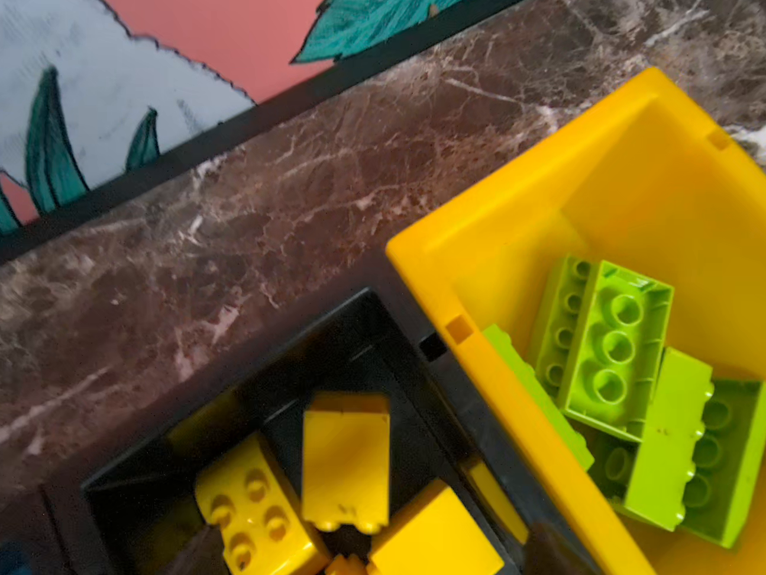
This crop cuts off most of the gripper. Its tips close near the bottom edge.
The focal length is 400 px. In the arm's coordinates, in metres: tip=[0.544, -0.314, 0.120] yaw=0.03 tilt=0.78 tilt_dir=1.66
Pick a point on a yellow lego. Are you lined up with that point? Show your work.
Yellow lego: at (277, 554)
Spot straight below the gripper: (375, 510)
Error right in the picture ≈ -0.040 m
Error up in the picture ≈ -0.017 m
Picture right, in the arm's axes = (cos(yaw), sin(yaw)) = (cos(0.03), sin(0.03)) = (1.000, 0.030)
Picture up, in the arm's axes = (-sin(yaw), cos(yaw)) = (-0.030, 1.000)
Move = error right * picture right + error up * picture up = -0.040 * (1.000, 0.030) + (-0.017) * (-0.030, 1.000) = (-0.039, -0.018) m
New position = tip + move = (0.544, -0.314) + (-0.039, -0.018) = (0.505, -0.332) m
Distance to move = sqrt((-0.039)^2 + (-0.018)^2) = 0.043 m
Lined up (within 0.02 m)? 0.043 >= 0.02, so no
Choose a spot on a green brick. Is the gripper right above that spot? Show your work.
Green brick: at (742, 404)
Spot straight below the gripper: (375, 510)
Error right in the picture ≈ 0.149 m
Error up in the picture ≈ 0.036 m
Picture right, in the arm's axes = (cos(yaw), sin(yaw)) = (cos(0.03), sin(0.03)) = (1.000, 0.030)
Picture up, in the arm's axes = (-sin(yaw), cos(yaw)) = (-0.030, 1.000)
Move = error right * picture right + error up * picture up = 0.149 * (1.000, 0.030) + 0.036 * (-0.030, 1.000) = (0.148, 0.040) m
New position = tip + move = (0.544, -0.314) + (0.148, 0.040) = (0.692, -0.274) m
Distance to move = sqrt(0.148^2 + 0.040^2) = 0.153 m
Lined up (within 0.02 m)? 0.153 >= 0.02, so no
